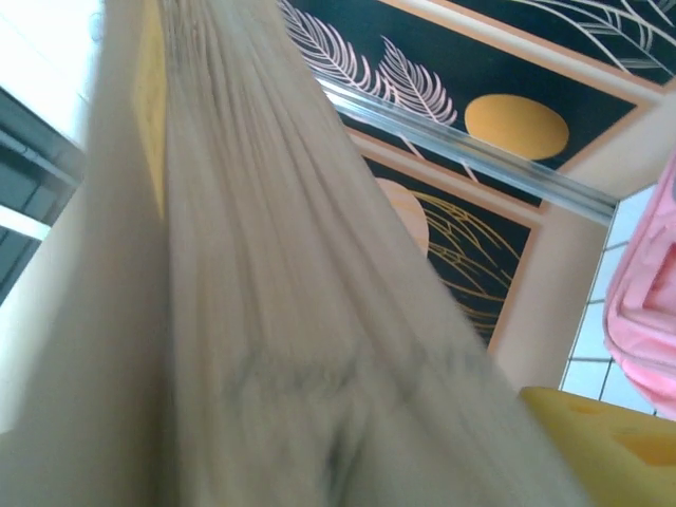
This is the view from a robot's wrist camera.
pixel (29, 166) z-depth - 2256 mm
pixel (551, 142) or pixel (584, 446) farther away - pixel (551, 142)
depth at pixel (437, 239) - 792 mm
